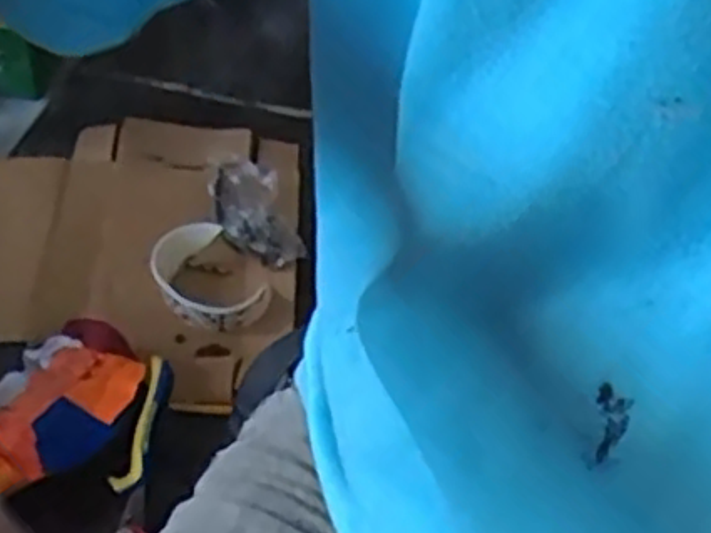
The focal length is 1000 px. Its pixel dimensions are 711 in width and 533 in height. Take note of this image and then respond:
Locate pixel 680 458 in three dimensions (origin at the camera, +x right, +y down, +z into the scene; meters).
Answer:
(0.080, 0.048, 0.252)

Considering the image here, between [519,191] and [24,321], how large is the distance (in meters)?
0.687

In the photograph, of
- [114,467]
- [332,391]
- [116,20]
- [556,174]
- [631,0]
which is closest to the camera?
[631,0]

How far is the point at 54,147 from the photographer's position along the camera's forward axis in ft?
3.306

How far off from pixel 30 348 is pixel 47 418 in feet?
0.318

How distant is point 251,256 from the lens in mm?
923

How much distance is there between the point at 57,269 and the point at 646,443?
2.316 feet

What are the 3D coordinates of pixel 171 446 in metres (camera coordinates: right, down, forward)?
(-0.151, 0.148, 0.806)

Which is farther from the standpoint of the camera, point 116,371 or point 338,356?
point 116,371

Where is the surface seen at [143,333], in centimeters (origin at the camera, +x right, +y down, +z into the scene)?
(-18.8, 5.9, 87.2)

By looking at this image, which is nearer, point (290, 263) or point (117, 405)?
point (117, 405)

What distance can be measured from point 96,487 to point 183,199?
0.340m

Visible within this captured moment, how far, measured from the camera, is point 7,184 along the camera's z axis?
93.9 cm

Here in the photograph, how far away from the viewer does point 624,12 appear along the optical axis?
204 millimetres

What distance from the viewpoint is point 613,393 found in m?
0.259

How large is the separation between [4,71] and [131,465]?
53.6cm

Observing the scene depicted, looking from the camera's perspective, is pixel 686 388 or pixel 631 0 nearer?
pixel 631 0

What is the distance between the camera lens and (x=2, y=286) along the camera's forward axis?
0.834m

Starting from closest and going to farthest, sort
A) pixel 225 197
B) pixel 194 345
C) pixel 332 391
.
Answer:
pixel 332 391
pixel 194 345
pixel 225 197

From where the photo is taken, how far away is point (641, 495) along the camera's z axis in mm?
258

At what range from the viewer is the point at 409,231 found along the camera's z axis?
0.926ft

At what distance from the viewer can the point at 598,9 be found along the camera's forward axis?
0.681 feet

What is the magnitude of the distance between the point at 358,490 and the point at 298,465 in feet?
0.191
